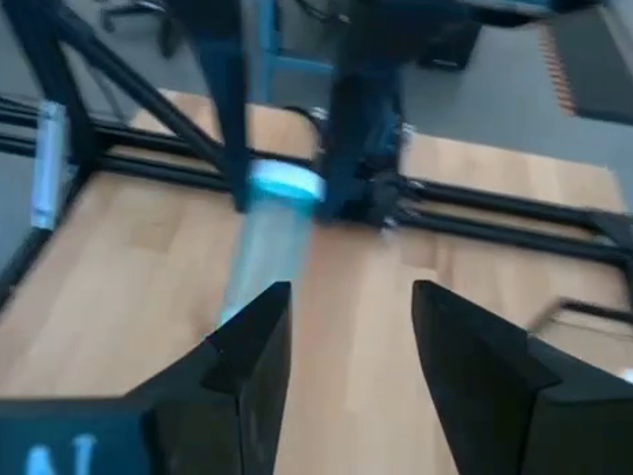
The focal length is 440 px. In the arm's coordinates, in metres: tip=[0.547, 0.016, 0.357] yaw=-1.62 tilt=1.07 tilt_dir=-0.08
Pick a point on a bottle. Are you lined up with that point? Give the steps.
Bottle: at (285, 187)
Where the gripper would land if it went straight down: below the picture
Error right in the picture ≈ -0.020 m
Error up in the picture ≈ 0.048 m
Picture right, in the arm's axes = (cos(yaw), sin(yaw)) = (cos(-1.62), sin(-1.62)) = (-0.049, -0.999)
Picture up, in the arm's axes = (-sin(yaw), cos(yaw)) = (0.999, -0.049)
Move = error right × picture right + error up × picture up = -0.020 × (-0.049, -0.999) + 0.048 × (0.999, -0.049) = (0.049, 0.018) m
Goal = tip + move = (0.547, 0.016) + (0.049, 0.018) = (0.596, 0.034) m
Length of the move = √(0.049² + 0.018²) = 0.052 m
Lined up (within 0.02 m)? 0.052 ≥ 0.02, so no
